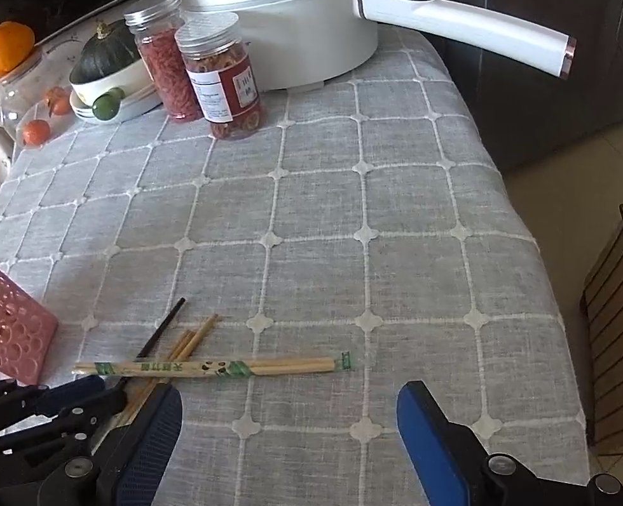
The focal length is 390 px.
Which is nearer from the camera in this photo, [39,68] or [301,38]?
[301,38]

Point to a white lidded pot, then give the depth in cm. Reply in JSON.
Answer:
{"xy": [282, 6], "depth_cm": 30.8}

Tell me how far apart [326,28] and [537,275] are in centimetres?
29.0

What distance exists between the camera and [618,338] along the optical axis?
1.219 feet

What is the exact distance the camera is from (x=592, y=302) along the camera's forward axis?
0.469 metres

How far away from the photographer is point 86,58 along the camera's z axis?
0.383m

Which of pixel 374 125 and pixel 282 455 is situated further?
pixel 374 125

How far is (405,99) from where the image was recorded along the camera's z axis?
0.370m

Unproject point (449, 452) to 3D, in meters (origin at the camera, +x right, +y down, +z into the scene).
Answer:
(0.032, 0.044, 0.076)

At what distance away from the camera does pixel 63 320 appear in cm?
27.9

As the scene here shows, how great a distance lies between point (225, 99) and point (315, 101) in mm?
98

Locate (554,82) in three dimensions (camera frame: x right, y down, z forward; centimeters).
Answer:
(40.9, -29.6, 52.2)

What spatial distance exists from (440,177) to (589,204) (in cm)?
56.0

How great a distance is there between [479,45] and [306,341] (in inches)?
11.51

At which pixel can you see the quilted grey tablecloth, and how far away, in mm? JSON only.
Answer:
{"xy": [352, 197], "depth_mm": 307}

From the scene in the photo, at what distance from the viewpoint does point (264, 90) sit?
39.1 cm

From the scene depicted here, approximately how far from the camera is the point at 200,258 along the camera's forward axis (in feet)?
0.966

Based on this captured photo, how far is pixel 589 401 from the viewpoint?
425 millimetres

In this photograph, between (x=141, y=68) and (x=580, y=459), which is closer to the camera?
(x=580, y=459)
